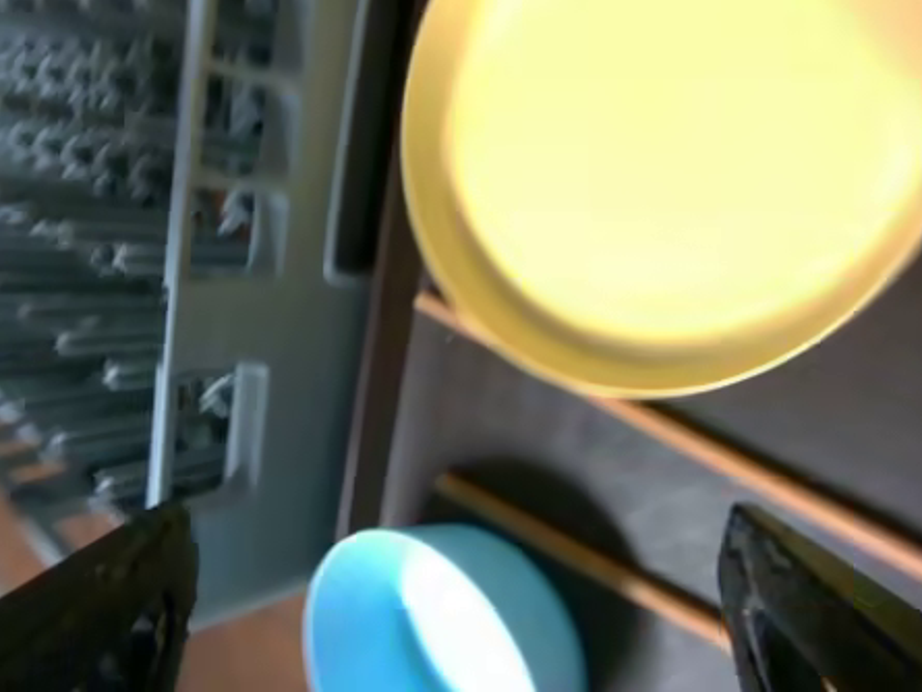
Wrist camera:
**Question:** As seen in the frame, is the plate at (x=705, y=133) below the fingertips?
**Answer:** no

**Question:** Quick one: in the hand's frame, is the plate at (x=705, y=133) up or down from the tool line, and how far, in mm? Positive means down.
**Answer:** -36

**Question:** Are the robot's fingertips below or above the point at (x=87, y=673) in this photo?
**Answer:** above

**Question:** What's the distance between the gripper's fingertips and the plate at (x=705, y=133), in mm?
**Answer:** 171

